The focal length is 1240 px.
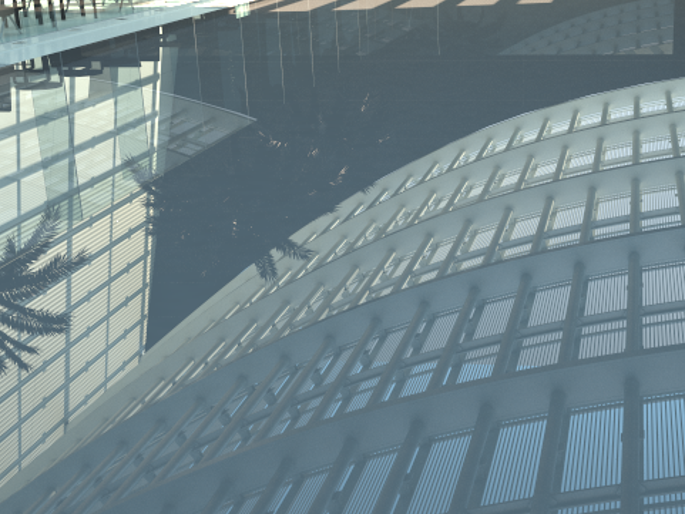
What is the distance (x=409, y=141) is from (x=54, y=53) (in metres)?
8.00

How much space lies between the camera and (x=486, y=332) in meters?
5.09

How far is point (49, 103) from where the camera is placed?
11959mm

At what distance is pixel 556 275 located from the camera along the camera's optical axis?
5.84 meters

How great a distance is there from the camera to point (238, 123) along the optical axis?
34.4 ft

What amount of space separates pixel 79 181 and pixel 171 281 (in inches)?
103

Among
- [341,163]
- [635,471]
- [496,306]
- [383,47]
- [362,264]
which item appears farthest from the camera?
[383,47]

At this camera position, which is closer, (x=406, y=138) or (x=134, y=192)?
(x=134, y=192)

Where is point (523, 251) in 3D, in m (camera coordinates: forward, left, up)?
(6.28, -0.92, 0.03)

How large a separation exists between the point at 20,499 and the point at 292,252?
9.28ft

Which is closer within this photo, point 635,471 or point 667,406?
point 635,471

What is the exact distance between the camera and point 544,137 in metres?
9.35

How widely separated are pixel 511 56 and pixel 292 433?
10.8m

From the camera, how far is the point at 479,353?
4.85 meters

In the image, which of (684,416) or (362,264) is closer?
(684,416)

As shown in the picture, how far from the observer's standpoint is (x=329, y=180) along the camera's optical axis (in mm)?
8165

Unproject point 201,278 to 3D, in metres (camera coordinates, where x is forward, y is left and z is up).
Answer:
(6.08, 0.67, -0.11)

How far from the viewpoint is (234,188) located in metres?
8.03

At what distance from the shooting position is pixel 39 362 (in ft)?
16.5

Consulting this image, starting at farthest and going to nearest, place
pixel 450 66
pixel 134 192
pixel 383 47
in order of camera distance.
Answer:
pixel 383 47, pixel 450 66, pixel 134 192

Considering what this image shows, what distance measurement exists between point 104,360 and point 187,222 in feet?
7.45

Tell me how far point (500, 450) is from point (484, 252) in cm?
243

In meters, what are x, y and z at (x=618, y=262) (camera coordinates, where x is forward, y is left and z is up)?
(6.00, -1.35, -0.02)
